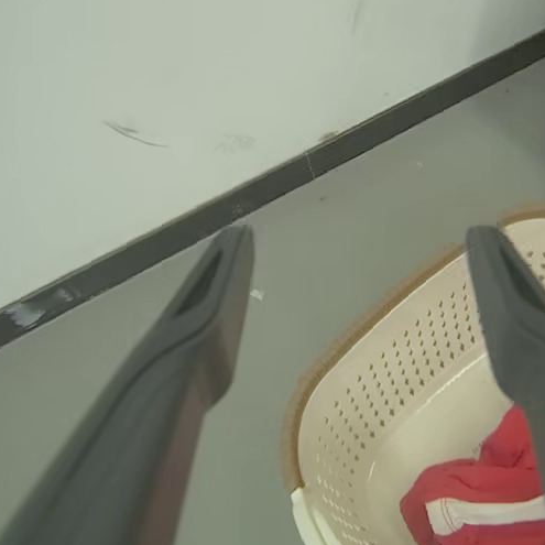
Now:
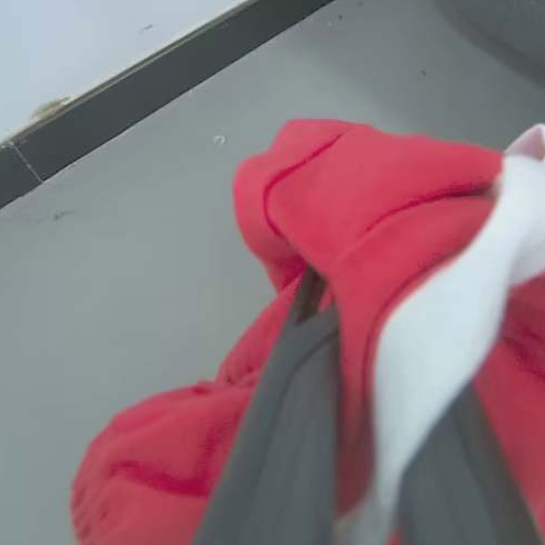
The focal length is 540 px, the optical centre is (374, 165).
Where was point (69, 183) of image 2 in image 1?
[329, 182]
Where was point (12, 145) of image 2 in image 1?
[306, 155]
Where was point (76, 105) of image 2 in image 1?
[342, 135]
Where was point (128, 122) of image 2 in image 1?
[366, 149]
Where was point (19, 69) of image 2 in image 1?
[320, 113]
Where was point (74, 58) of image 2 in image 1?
[347, 108]
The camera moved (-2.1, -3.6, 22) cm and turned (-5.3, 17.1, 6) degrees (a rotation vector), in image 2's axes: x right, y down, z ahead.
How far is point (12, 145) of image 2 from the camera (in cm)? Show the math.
In image 1: (306, 155)
Lens distortion: too large to triangulate
Depth ≈ 35.3 cm
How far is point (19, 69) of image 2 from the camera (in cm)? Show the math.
In image 1: (320, 113)
Lens distortion: too large to triangulate
Depth ≈ 32.5 cm
